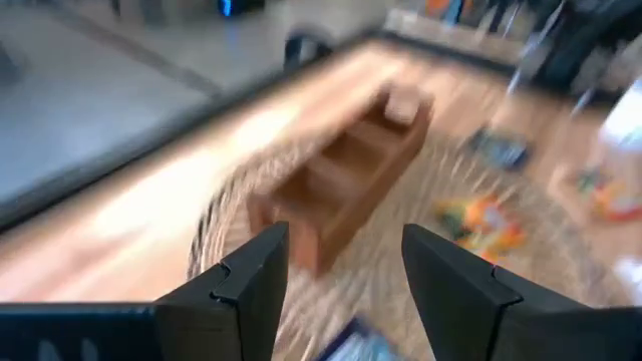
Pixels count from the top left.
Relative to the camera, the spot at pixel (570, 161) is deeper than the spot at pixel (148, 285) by 13.9 cm.
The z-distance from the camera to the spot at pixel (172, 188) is 35.9 cm.
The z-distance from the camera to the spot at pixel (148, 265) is 28.9 cm.
